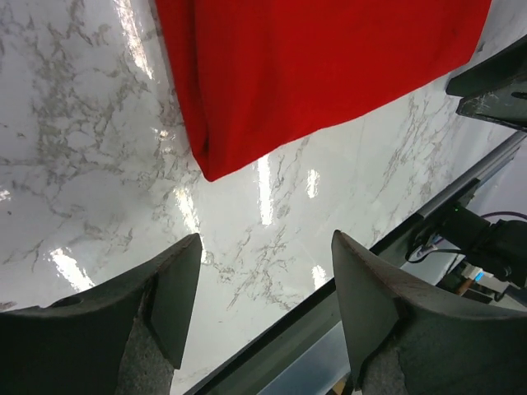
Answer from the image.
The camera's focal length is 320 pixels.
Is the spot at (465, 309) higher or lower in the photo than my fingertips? Lower.
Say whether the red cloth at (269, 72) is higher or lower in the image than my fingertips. Higher.
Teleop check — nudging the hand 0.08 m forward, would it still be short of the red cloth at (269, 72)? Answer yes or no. No.
